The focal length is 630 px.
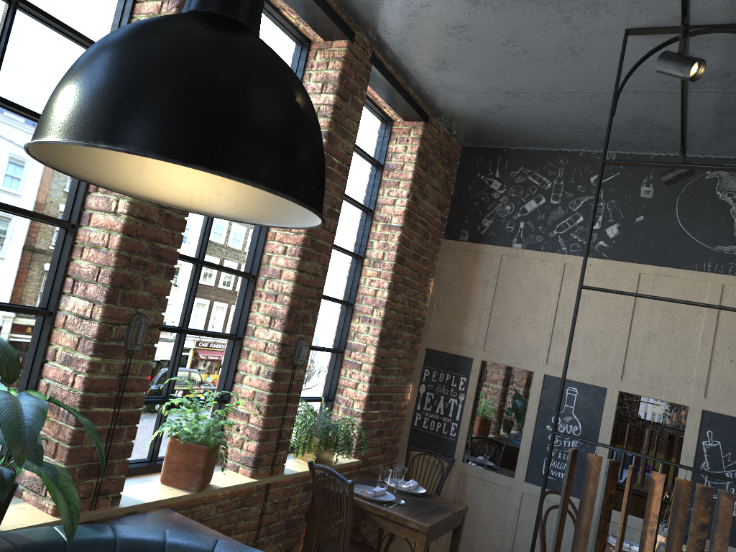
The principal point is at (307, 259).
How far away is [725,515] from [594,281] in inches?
87.4

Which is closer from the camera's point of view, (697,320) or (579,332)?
(697,320)

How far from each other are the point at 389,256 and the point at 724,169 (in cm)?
214

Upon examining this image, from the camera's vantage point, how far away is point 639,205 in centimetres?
444

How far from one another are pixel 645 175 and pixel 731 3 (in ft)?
6.55

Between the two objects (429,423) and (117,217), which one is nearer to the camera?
(117,217)

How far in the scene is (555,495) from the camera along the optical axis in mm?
4344

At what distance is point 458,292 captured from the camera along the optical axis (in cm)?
495

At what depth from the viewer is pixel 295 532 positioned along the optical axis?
372 centimetres

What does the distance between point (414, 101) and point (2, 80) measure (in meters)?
2.80

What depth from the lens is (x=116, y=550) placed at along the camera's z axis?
84.6 inches

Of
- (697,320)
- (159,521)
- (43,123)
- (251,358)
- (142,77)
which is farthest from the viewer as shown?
(697,320)

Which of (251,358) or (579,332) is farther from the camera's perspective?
(579,332)

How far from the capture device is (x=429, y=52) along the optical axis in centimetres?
366

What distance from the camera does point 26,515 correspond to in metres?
2.18

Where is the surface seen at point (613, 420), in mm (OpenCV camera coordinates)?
(2054, 1077, 4252)

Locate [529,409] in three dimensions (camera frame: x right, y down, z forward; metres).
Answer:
(1.59, 1.07, 4.53)

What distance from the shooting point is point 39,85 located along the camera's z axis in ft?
7.41

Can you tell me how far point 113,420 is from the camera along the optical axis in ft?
7.85

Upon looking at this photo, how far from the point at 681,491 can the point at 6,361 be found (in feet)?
8.48

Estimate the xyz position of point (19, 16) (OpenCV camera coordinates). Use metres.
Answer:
(-0.99, -0.83, 2.17)

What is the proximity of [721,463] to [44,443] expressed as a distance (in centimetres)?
392

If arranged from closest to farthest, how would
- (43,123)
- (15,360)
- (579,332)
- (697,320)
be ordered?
(43,123), (15,360), (697,320), (579,332)
